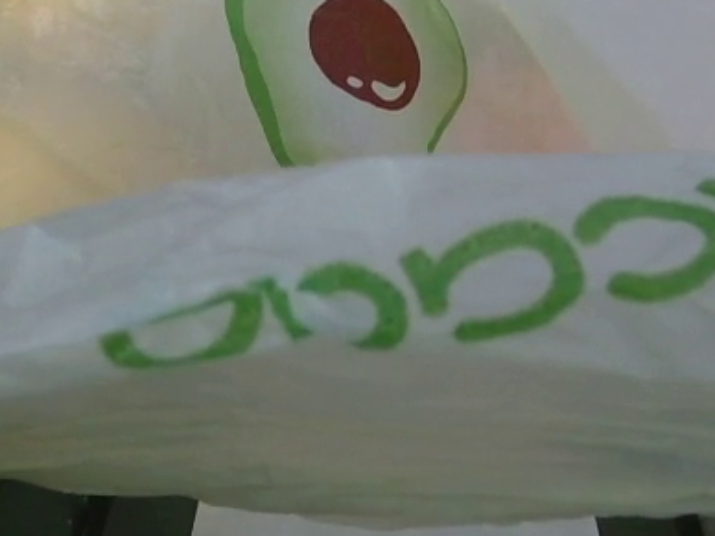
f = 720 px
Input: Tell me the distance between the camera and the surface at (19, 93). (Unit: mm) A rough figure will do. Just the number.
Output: 187
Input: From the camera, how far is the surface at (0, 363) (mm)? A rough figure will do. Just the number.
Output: 55
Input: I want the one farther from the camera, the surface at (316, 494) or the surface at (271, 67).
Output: surface at (271, 67)
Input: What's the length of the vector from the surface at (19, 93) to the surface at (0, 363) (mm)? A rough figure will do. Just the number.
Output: 154
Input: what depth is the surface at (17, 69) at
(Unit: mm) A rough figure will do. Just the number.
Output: 185
